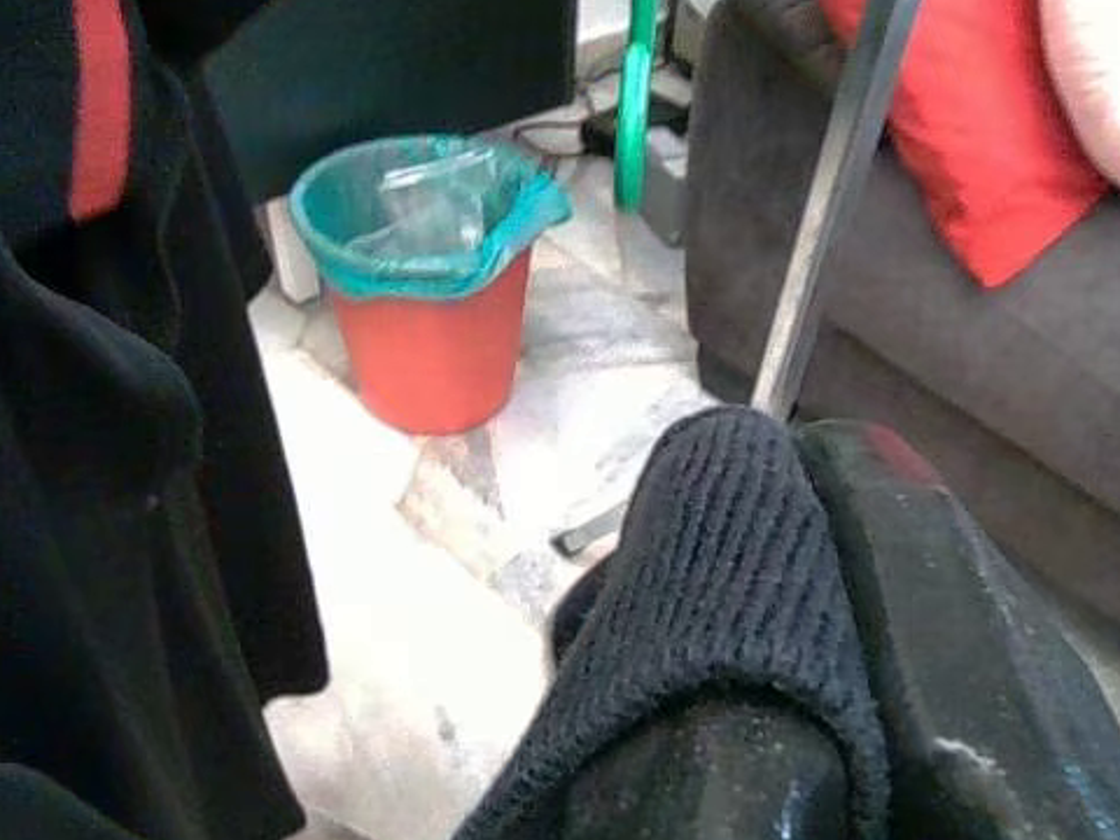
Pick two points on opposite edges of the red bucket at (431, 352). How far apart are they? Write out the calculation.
Physical size ≈ 18.7 cm
Endpoints: (352, 367), (519, 336)
Size in the image = √((519 - 352)² + (367 - 336)²) = 170 px
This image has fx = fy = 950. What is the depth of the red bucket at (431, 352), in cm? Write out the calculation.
Distance from the camera = focal length · physical size / size in the image = 950 · 18.7 / 170 = 104.5 cm
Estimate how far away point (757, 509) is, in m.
0.068
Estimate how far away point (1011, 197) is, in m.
0.724
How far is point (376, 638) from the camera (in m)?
0.887
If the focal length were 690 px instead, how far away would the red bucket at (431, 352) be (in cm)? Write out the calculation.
Distance from the camera = focal length · physical size / size in the image = 690 · 18.7 / 170 = 75.9 cm
